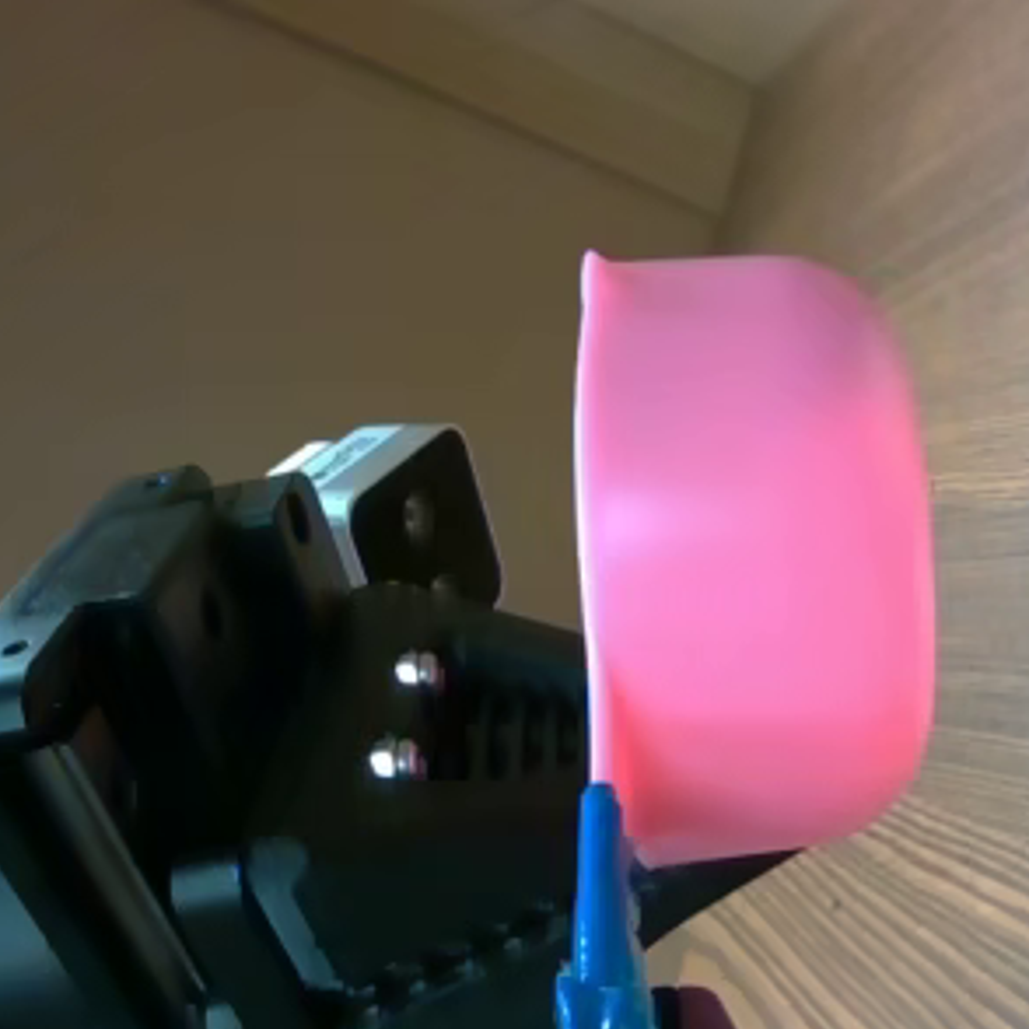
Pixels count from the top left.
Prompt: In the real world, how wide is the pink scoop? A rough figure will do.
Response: About 34 mm.

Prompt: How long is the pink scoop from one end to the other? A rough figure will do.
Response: About 63 mm.

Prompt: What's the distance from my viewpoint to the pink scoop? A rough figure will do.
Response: About 109 mm.

